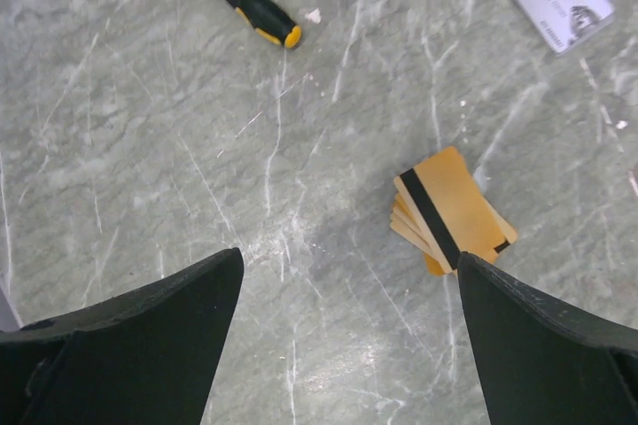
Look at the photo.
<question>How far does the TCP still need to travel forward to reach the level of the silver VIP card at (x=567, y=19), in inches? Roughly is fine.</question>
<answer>~9 inches</answer>
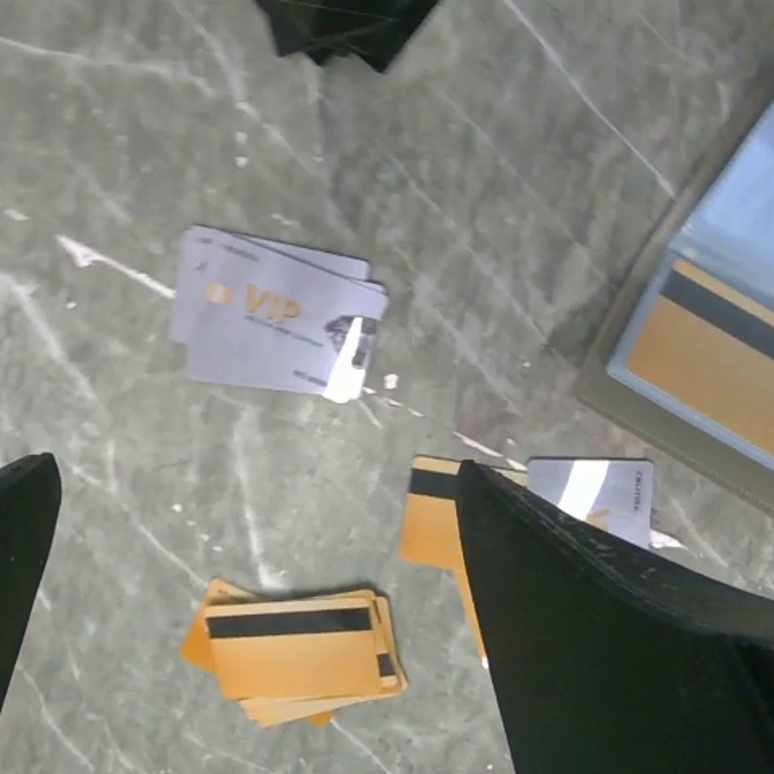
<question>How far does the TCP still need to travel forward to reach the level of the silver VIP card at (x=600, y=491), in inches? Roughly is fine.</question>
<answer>~3 inches</answer>
